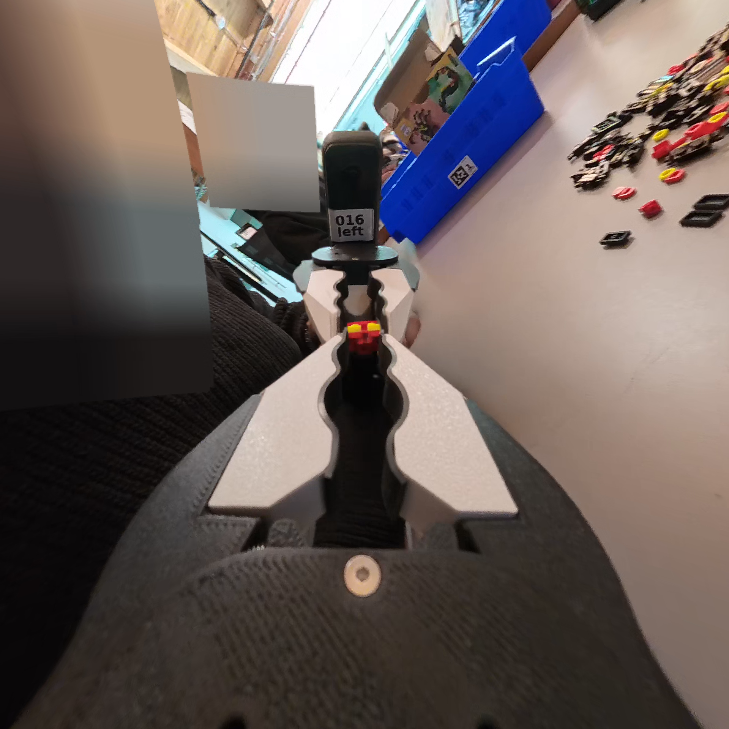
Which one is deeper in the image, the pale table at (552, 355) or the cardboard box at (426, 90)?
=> cardboard box
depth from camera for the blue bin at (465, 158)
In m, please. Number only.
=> 0.493
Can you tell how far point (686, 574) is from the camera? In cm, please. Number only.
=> 10.4
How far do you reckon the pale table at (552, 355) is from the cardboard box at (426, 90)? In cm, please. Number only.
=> 57.9
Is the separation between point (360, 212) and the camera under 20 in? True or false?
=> true
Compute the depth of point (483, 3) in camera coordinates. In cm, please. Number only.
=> 314.0
